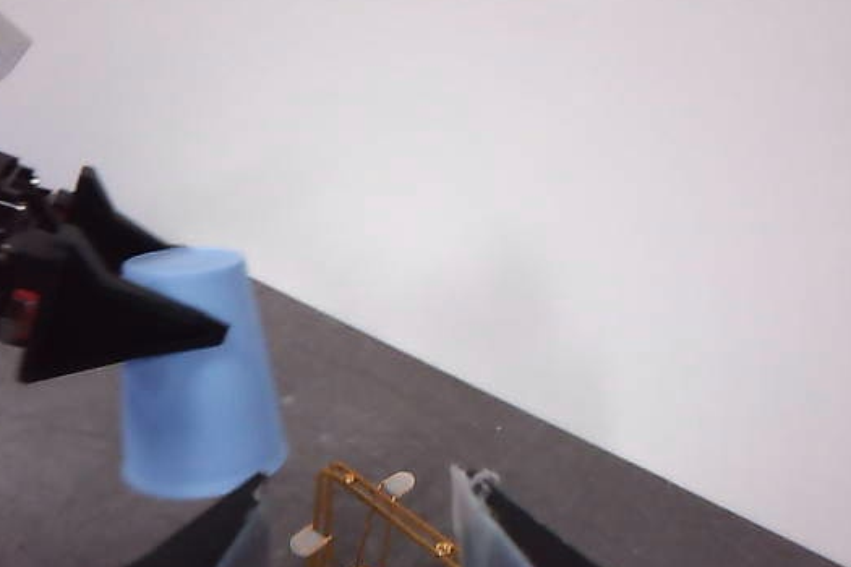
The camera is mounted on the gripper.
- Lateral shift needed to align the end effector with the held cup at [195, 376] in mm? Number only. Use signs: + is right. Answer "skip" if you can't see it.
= -87
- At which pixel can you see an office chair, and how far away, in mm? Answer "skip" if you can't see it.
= skip
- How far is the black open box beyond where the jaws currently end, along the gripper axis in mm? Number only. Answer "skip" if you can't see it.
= skip
